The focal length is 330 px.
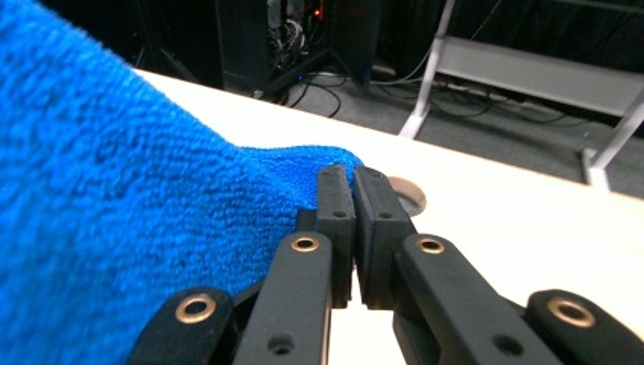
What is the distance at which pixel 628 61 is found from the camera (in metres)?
1.394

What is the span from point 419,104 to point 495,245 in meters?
1.345

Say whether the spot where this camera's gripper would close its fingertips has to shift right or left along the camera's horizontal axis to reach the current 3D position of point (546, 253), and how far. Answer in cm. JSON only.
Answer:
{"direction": "right", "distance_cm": 15.3}

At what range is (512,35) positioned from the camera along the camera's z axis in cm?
152.0

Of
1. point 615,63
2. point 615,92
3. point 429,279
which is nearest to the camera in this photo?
point 429,279

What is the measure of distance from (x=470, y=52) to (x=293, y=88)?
2.822 ft

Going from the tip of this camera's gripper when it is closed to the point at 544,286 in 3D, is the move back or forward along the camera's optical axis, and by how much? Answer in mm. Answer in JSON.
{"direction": "forward", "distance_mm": 103}

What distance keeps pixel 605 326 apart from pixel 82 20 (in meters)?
1.553

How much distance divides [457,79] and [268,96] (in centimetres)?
100.7

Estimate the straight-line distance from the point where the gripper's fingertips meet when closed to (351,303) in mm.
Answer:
113

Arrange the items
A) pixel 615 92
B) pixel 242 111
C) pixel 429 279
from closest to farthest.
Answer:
pixel 429 279, pixel 242 111, pixel 615 92

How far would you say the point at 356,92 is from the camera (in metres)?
1.759

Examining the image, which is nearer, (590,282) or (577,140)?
(590,282)

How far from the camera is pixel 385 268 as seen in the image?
79 mm

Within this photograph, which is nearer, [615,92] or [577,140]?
[615,92]

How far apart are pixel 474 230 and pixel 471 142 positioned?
52.89 inches

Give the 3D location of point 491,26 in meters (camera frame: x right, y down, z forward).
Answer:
(0.783, -0.716, 1.510)

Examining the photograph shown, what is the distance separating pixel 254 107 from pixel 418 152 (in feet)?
0.604

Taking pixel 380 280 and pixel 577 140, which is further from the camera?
pixel 577 140

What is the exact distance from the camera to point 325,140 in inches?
12.86

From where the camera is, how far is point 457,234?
0.245 metres

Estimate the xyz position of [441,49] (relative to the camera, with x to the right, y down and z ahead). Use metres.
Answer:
(0.489, -0.541, 1.342)

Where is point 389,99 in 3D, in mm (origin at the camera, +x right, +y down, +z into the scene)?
(354, -429, 1716)

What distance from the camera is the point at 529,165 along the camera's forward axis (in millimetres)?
1357

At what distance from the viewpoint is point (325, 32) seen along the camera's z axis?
1.828 m

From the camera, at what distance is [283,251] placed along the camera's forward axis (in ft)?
0.225

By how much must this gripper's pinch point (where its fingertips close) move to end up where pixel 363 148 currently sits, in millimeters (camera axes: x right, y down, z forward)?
(32, -39, 208)
